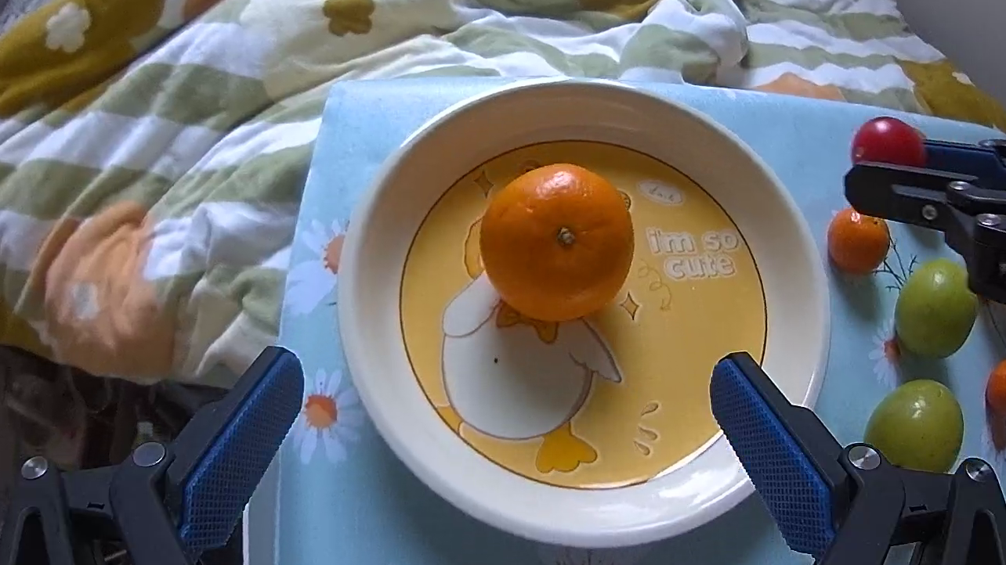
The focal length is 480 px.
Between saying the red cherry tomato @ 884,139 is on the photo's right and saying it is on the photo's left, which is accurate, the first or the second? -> the first
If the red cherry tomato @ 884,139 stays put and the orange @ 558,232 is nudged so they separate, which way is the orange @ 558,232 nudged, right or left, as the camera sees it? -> left
